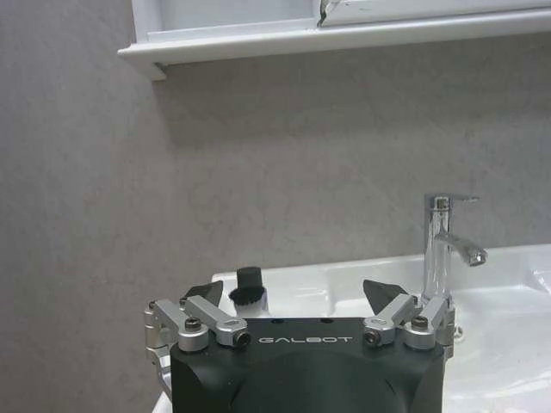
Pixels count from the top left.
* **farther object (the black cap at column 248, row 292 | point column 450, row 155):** point column 450, row 155
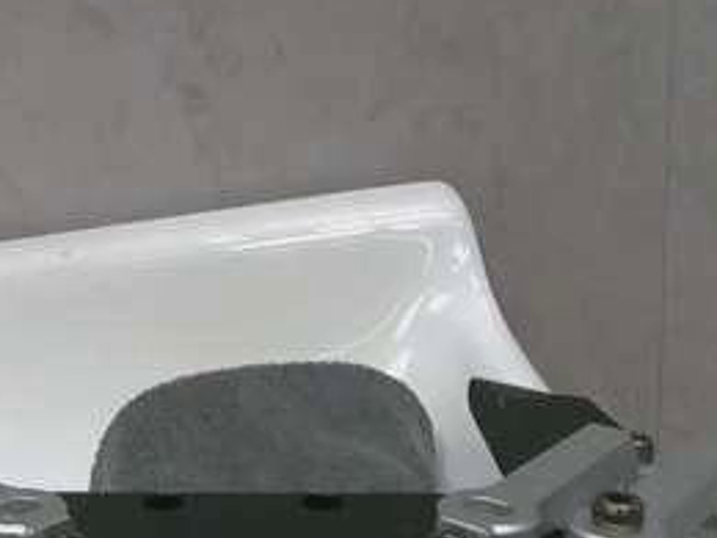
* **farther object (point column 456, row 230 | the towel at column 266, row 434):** point column 456, row 230
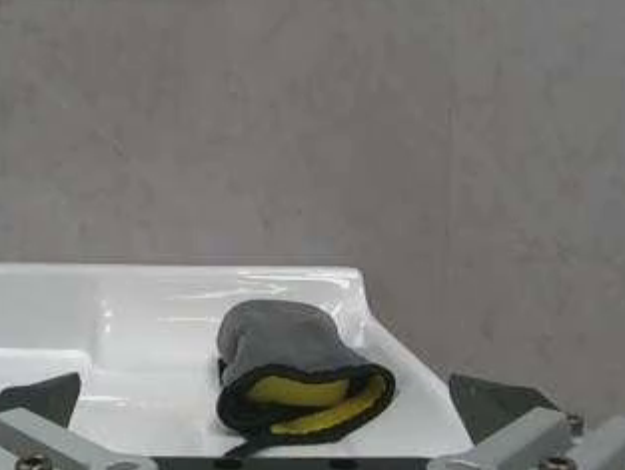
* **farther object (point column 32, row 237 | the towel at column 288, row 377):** point column 32, row 237
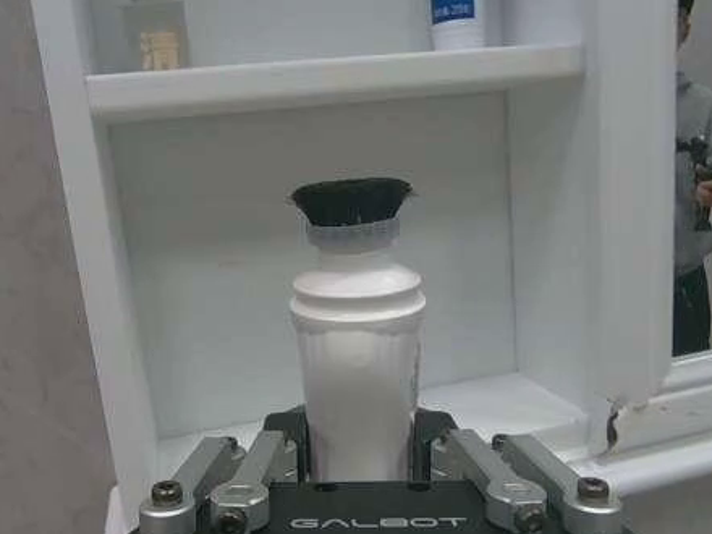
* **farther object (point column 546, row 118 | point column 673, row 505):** point column 673, row 505
